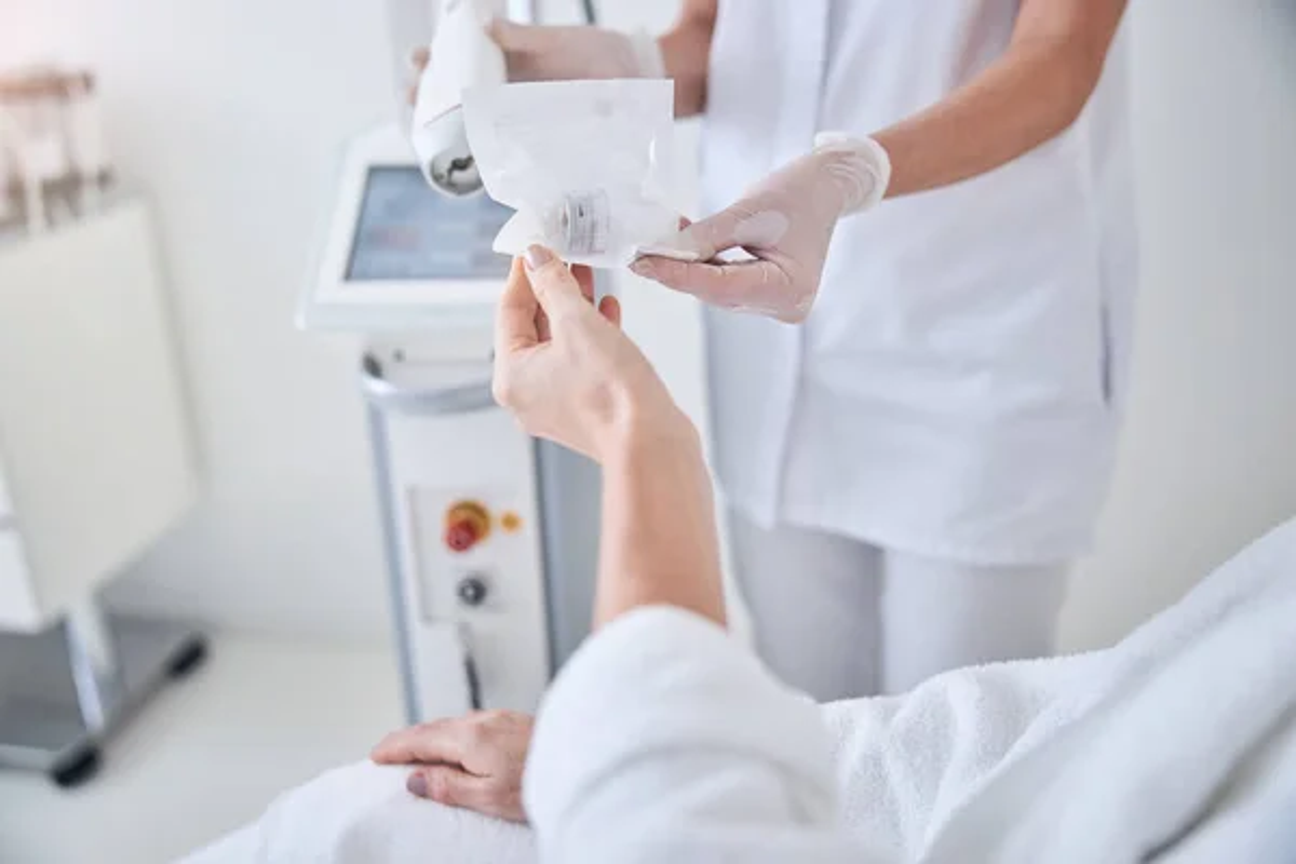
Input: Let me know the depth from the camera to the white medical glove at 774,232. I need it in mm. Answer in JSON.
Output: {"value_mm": 1526}
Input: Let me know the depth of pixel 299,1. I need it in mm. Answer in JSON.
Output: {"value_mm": 2619}
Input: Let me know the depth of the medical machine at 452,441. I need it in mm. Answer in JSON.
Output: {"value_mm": 2188}
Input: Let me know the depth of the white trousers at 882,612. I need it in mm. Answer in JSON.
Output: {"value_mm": 2040}
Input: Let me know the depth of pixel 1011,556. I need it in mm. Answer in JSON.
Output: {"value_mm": 1879}
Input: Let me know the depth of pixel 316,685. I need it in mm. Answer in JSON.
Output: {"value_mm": 2993}
